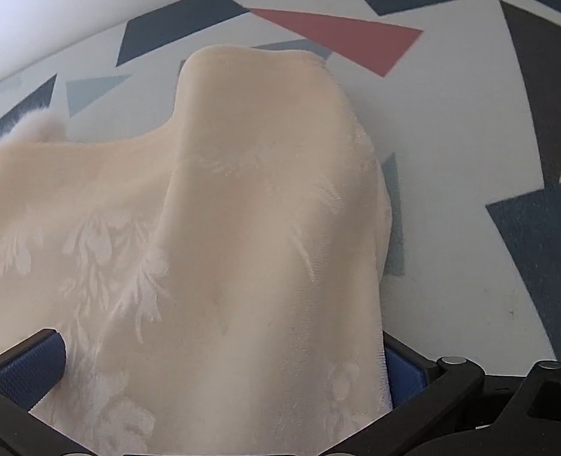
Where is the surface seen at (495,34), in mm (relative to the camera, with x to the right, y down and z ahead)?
(137, -117, 236)

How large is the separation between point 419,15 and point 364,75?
7.3 centimetres

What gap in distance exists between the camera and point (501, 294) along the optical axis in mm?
157

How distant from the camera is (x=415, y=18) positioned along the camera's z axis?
26.0 centimetres

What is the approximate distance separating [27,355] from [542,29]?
0.314m

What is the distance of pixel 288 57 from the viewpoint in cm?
18.0

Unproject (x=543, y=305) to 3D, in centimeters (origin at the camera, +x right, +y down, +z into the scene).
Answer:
(10.2, 2.9, 14.9)

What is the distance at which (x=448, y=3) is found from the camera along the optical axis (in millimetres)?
262

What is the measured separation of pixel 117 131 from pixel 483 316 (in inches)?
9.00

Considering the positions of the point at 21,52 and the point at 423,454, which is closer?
the point at 423,454

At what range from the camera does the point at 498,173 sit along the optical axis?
0.185 m

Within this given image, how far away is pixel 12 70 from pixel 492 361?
0.456 m

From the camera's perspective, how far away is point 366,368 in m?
0.112

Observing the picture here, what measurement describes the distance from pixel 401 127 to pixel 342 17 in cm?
11.3

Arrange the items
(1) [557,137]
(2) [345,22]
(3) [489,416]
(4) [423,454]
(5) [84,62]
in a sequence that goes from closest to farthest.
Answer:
(4) [423,454]
(3) [489,416]
(1) [557,137]
(2) [345,22]
(5) [84,62]

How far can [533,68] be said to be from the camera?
0.215 metres

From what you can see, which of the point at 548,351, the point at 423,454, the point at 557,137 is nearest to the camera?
the point at 423,454

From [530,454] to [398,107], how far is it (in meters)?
0.190

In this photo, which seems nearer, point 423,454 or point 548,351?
point 423,454

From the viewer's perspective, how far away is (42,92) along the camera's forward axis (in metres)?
0.324

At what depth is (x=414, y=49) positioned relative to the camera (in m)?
0.243

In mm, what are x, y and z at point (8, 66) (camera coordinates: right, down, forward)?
(-263, -163, 364)

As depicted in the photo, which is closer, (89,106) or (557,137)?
(557,137)
